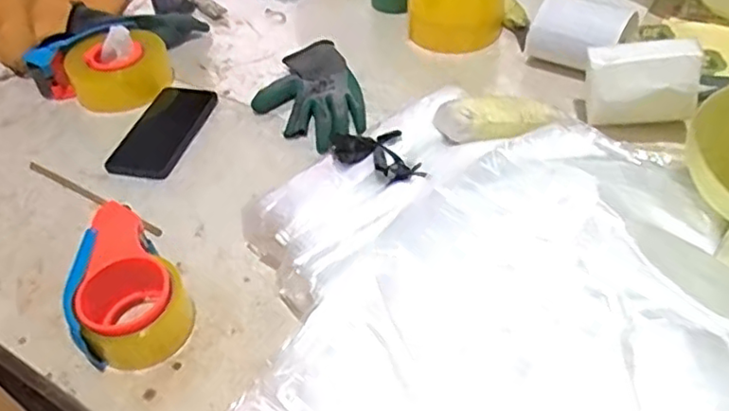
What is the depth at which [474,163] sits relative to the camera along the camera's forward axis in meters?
0.631

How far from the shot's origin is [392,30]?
1.027 m

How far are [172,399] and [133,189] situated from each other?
280 mm

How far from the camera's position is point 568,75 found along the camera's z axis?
863 millimetres

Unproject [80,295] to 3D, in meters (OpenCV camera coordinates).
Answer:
(-0.244, 0.078, 0.537)

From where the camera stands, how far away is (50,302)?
0.607m

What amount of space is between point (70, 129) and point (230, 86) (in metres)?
0.212

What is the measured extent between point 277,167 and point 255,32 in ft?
1.072

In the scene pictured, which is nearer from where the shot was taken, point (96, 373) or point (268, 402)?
point (268, 402)

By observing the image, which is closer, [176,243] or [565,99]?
[176,243]

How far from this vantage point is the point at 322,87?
80.3 centimetres

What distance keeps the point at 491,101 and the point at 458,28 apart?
0.712 feet

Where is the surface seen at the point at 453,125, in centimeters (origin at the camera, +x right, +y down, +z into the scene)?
(9.8, -8.8, 68.5)

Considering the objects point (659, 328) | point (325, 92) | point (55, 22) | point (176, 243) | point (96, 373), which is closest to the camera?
point (659, 328)

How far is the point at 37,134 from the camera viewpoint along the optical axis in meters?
0.799

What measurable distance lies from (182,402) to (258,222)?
0.177 m

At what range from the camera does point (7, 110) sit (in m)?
0.842

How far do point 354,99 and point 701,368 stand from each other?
0.493 metres

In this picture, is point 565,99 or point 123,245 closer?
point 123,245

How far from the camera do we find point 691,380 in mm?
426

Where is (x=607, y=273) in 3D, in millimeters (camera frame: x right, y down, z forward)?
(203, 57, 522)

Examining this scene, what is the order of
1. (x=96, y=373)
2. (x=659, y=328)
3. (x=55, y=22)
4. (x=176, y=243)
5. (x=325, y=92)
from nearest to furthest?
(x=659, y=328) < (x=96, y=373) < (x=176, y=243) < (x=325, y=92) < (x=55, y=22)

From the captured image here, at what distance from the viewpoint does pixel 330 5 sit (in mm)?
1025
